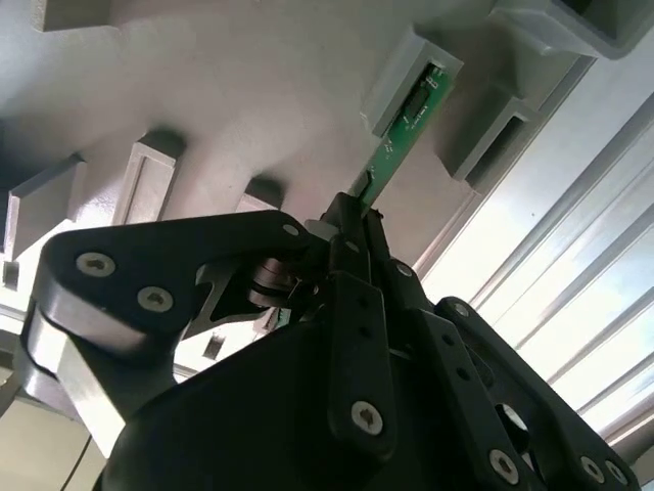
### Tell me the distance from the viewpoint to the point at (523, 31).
147 millimeters

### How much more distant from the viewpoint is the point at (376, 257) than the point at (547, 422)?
40 millimeters

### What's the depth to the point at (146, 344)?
70 millimeters

